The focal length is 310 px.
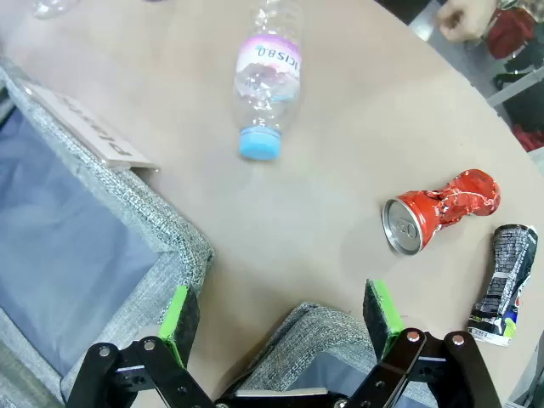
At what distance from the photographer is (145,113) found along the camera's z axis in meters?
0.25

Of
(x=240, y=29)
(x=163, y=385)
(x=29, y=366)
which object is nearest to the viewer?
(x=163, y=385)

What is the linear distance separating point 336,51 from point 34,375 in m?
0.44

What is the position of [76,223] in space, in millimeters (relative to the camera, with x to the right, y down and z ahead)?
(-170, 11, 227)

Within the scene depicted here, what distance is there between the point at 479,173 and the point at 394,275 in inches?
5.23

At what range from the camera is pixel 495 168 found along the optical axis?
30.4 cm

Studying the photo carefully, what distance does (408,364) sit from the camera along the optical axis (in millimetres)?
78

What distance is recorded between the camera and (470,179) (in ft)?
0.82

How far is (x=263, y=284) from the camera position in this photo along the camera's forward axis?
0.815ft

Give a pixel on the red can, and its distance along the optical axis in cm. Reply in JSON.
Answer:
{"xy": [438, 207], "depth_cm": 22.6}

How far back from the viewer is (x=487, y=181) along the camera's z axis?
0.802 ft

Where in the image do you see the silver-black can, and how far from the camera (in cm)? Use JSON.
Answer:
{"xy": [504, 286], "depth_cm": 24.4}

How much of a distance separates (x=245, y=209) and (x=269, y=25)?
7.41 inches

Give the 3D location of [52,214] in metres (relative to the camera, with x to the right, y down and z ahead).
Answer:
(-0.196, 0.004, 0.224)

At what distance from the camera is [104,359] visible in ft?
0.26

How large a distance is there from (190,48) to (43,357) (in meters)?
0.33

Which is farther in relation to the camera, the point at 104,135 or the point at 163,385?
the point at 104,135

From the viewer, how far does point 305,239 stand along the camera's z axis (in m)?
0.26

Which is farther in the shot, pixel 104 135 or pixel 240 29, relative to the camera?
pixel 240 29
